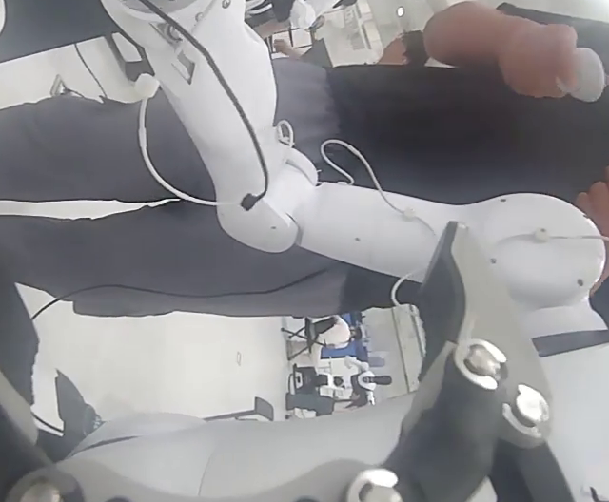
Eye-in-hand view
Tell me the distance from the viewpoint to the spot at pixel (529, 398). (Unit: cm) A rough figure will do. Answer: 9 centimeters
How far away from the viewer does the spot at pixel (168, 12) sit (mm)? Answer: 242 millimeters
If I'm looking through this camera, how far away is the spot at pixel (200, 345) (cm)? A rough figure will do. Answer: 310 centimeters
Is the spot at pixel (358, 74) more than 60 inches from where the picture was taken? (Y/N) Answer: N
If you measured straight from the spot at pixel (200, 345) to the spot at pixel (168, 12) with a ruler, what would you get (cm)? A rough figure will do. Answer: 303 centimeters
